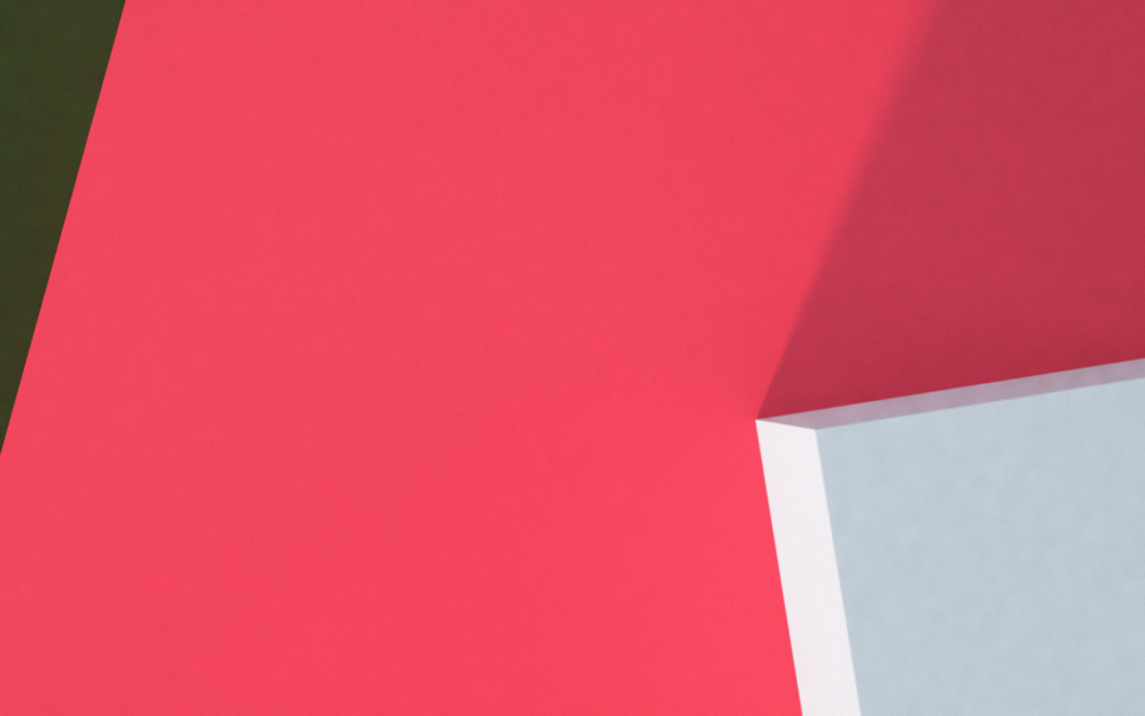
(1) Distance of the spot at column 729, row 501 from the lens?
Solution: Approximately 19.1cm.
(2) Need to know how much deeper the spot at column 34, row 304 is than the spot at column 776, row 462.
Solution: Approximately 22.3cm.
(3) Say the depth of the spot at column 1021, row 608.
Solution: Approximately 14.5cm.
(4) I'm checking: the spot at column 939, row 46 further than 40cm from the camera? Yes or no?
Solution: No.
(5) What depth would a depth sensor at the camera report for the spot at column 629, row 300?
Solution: Approximately 19.2cm.
